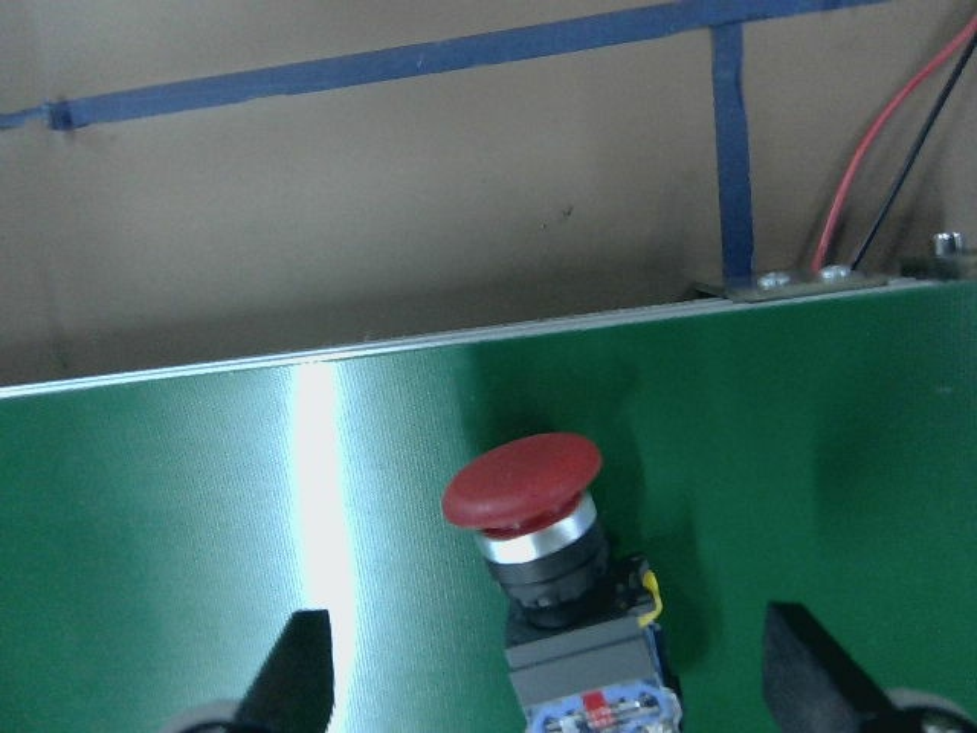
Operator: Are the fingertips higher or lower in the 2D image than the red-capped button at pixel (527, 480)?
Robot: Lower.
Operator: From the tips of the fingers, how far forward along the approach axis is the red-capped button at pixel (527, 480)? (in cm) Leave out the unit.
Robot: 0.6
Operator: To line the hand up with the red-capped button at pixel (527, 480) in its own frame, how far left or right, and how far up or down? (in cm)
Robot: 0.4 left; 3.1 up
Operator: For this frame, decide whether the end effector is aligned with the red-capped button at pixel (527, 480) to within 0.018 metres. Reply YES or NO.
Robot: NO.
